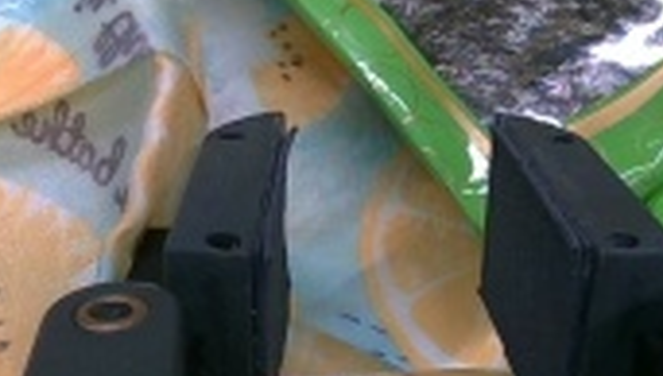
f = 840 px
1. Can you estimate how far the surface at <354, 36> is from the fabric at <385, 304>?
1.7 inches.
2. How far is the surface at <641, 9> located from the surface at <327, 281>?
2.7 inches.
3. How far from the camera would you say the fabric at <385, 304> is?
5.3 inches.
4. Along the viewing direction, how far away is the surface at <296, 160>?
5.7 inches.
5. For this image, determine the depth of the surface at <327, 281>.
5.3 inches.
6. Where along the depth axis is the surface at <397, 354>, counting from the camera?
5.1 inches.
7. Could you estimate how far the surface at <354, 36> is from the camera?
5.3 inches.
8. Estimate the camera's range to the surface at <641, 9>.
5.4 inches.
